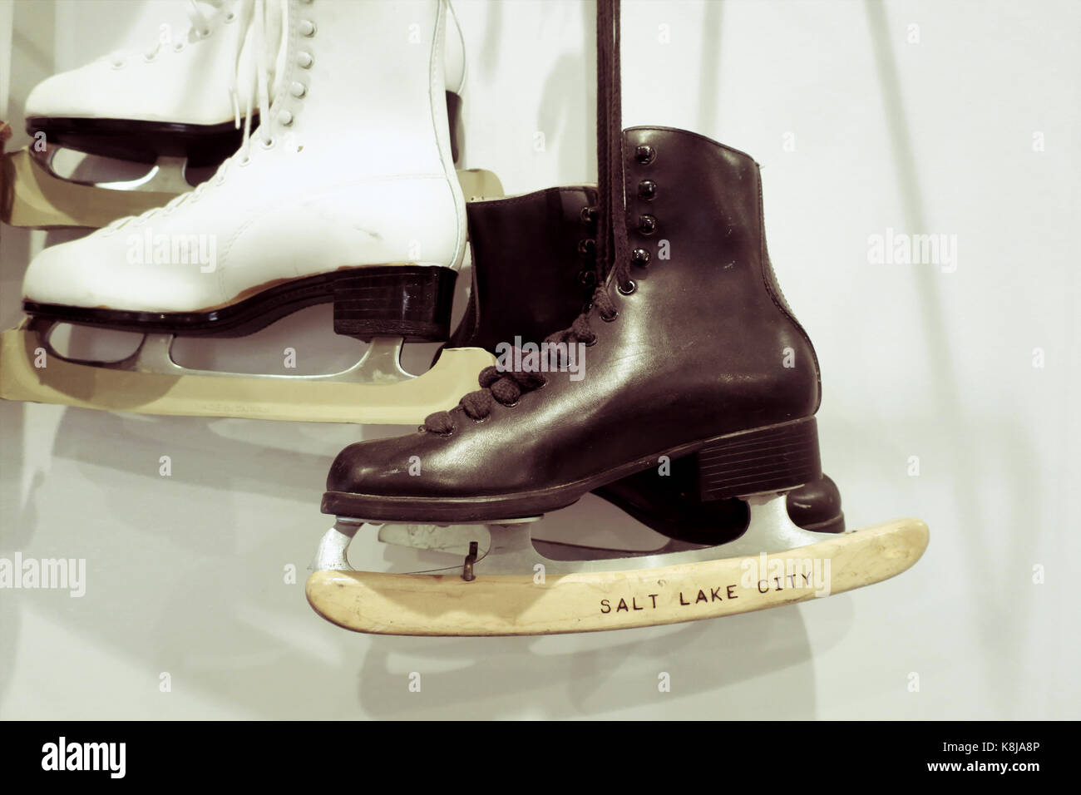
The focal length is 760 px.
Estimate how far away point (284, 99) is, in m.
0.471
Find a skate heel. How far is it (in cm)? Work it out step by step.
Location: (395, 302)
Opposite edges: (334, 304), (453, 301)
Apparent span = √((453 - 334)² + (304 - 301)²) = 119 px
True span ≈ 7.0 cm
Depth = focal length · true span / apparent span = 760 · 7.0 / 119 = 44.7 cm
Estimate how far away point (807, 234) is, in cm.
53.7
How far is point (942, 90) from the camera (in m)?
0.546
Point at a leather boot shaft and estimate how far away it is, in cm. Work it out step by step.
Location: (719, 263)
Opposite edges: (649, 126), (795, 417)
Apparent span = √((795 - 649)² + (417 - 126)²) = 326 px
True span ≈ 17.7 cm
Depth = focal length · true span / apparent span = 760 · 17.7 / 326 = 41.3 cm
